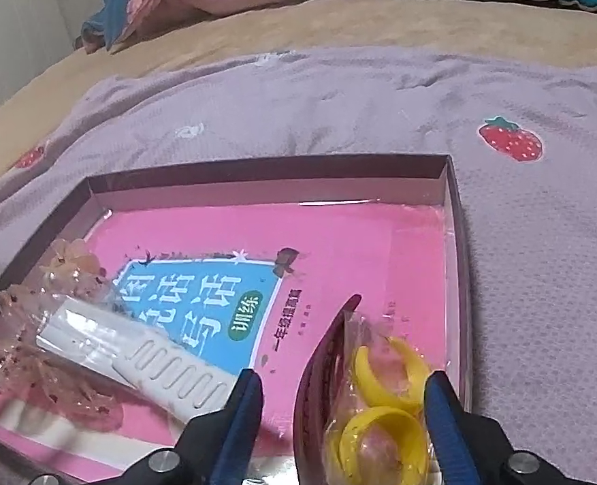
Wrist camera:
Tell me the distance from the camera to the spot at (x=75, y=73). It's roughly 108.8 centimeters from the lens.
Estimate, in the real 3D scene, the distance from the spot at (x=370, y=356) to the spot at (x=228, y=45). Somewhere around 75.7 centimeters.
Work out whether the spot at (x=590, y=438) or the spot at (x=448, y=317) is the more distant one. It's the spot at (x=448, y=317).
